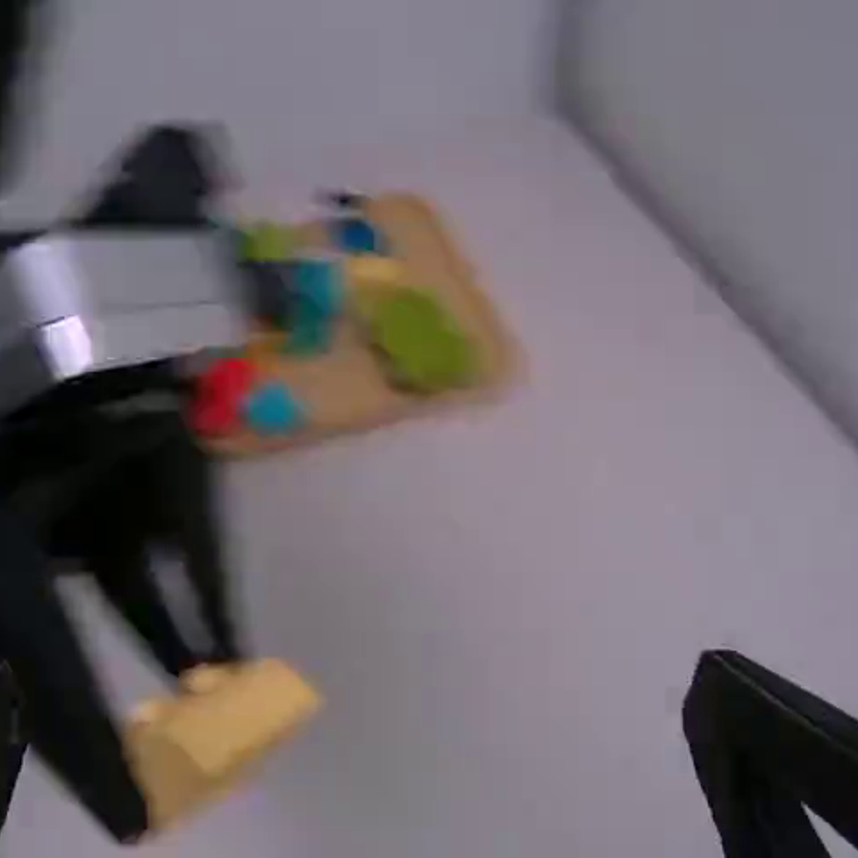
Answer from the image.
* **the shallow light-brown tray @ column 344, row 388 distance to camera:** 52.4 centimeters.
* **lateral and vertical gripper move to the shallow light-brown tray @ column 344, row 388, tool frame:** 0.9 centimeters left and 12.4 centimeters down.
